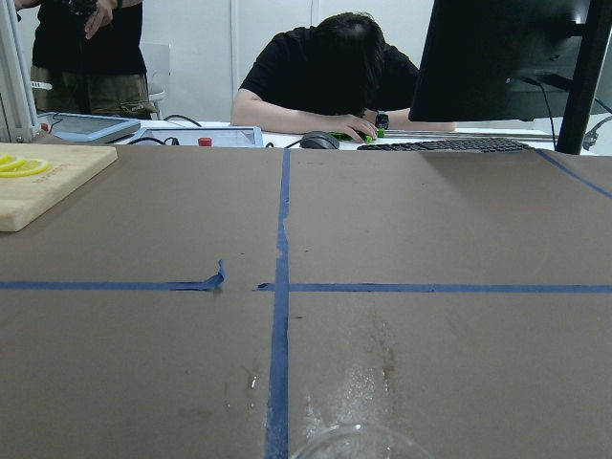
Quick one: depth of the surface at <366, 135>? ~46.1 inches.
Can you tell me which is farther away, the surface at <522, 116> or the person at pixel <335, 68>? The person at pixel <335, 68>.
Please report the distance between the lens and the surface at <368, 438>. ~8.4 inches.
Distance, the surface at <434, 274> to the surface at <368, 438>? ~6.8 inches.
